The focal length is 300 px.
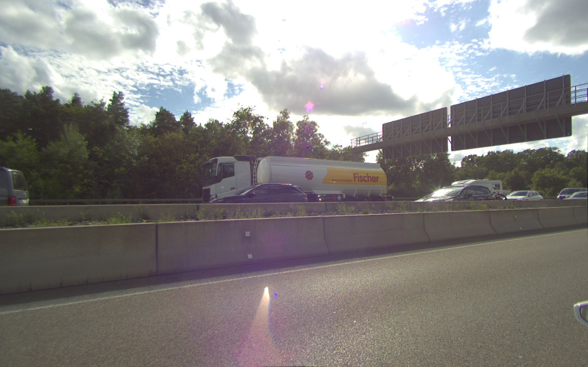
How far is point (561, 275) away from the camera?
17.5 feet

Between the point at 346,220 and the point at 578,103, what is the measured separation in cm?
2237

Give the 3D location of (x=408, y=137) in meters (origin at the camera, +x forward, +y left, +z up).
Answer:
(31.56, -11.81, 4.88)

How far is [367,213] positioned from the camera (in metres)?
7.67

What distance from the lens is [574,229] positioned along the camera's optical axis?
37.4 ft

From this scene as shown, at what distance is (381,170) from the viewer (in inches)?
885

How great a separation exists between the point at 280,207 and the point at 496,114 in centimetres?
2286

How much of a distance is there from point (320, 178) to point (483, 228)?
1067 cm

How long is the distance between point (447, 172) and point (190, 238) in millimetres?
57845

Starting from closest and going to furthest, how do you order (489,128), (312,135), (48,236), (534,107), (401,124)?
(48,236) → (534,107) → (489,128) → (401,124) → (312,135)

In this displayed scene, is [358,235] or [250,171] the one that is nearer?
[358,235]

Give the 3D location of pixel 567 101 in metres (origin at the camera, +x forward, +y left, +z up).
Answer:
(21.48, -19.30, 5.81)

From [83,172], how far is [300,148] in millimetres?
25311

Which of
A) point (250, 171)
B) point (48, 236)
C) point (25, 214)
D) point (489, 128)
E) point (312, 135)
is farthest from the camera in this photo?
point (312, 135)

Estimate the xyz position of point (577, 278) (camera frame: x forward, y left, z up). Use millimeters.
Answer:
(5211, -4865, -1537)

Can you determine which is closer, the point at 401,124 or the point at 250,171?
the point at 250,171

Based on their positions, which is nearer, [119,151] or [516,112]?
[516,112]

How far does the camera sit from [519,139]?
2414 cm

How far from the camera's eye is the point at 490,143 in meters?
26.0

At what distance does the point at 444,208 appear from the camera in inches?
385

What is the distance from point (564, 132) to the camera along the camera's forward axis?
71.6 ft

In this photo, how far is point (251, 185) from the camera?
17.0m

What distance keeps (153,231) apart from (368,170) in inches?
721
